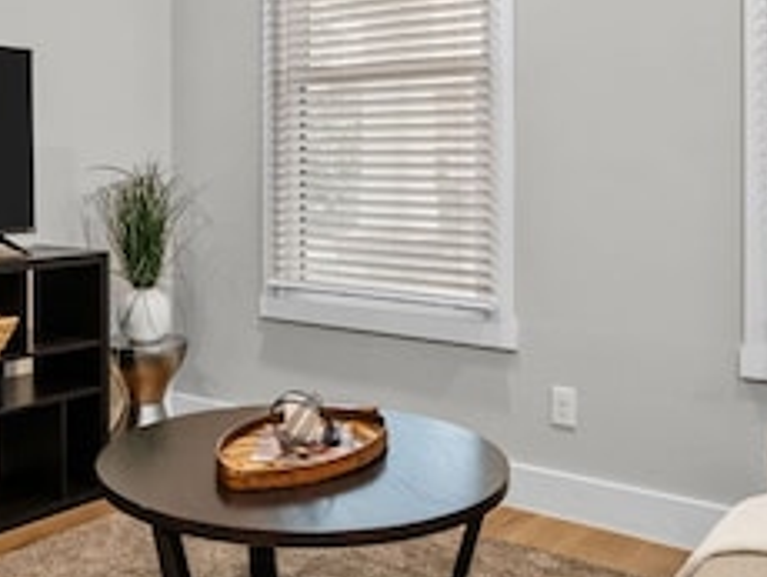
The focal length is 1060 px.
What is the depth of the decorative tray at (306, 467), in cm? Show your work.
Endpoints: (214, 457), (388, 441)
True size ≈ 37.0 cm
Size in pixels = √((388 - 214)² + (457 - 441)²) = 175 px
Depth = focal length × true size / size in pixels = 1060 × 37.0 / 175 = 224.1 cm
